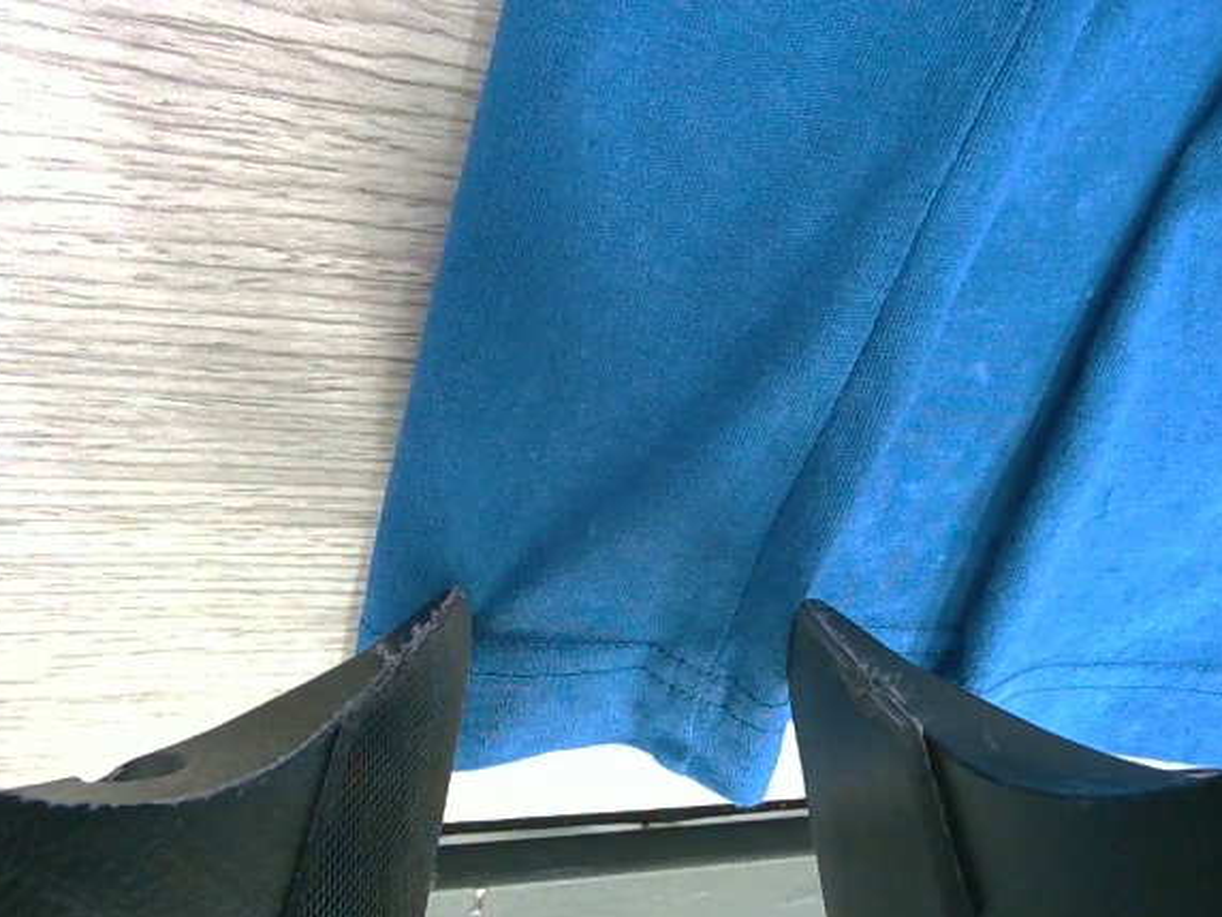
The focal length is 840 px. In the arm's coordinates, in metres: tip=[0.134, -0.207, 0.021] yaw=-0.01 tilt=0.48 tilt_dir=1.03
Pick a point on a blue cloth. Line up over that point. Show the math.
Blue cloth: at (913, 315)
Where the gripper would land: (622, 597)
Gap right in the image ≈ 0.050 m
Gap up in the image ≈ 0.051 m
Image right, in the arm's axes = (cos(yaw), sin(yaw)) = (cos(-0.01), sin(-0.01)) = (1.000, -0.010)
Image up, in the arm's axes = (-sin(yaw), cos(yaw)) = (0.010, 1.000)
Move = gap right × image right + gap up × image up = 0.050 × (1.000, -0.010) + 0.051 × (0.010, 1.000) = (0.051, 0.050) m
Target = tip + move = (0.134, -0.207) + (0.051, 0.050) = (0.185, -0.157) m
Distance to move = √(0.051² + 0.050²) = 0.071 m
Lined up already (within 0.02 m)? 0.071 ≥ 0.02, so no
